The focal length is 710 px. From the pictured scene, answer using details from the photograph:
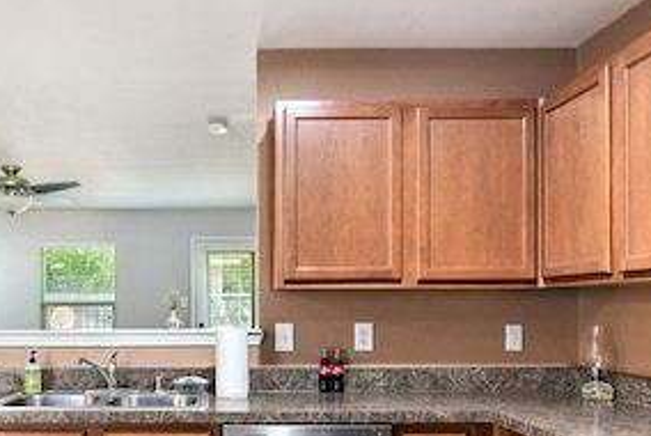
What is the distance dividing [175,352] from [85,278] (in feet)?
18.3

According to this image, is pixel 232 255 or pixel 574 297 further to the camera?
pixel 232 255

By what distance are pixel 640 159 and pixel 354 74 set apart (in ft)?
4.36

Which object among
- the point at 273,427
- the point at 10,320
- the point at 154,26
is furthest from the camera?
the point at 10,320

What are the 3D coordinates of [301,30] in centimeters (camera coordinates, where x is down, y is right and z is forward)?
(-78, -12, 310)

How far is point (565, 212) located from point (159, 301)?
6.26 m

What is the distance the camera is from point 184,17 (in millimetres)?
2908

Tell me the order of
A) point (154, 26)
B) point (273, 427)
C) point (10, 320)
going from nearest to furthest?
point (273, 427)
point (154, 26)
point (10, 320)

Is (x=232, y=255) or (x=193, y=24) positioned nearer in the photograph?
(x=193, y=24)

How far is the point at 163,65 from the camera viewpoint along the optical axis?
3.49 m

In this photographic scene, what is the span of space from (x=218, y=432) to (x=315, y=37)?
5.69 feet

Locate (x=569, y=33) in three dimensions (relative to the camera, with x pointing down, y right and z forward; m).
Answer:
(-0.77, 1.00, 3.32)

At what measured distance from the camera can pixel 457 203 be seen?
3.05 metres

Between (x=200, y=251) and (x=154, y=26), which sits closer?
(x=154, y=26)

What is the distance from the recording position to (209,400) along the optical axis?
2.80 metres

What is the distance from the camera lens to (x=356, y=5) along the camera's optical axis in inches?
114

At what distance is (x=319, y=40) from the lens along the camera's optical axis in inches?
127

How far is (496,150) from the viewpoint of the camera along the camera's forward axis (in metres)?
3.08

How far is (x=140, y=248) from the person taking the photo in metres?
8.35

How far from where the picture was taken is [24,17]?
279 cm

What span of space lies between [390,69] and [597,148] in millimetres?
1038

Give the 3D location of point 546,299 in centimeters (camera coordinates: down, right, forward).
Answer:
(38, 97, 338)

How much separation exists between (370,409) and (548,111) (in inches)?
54.8
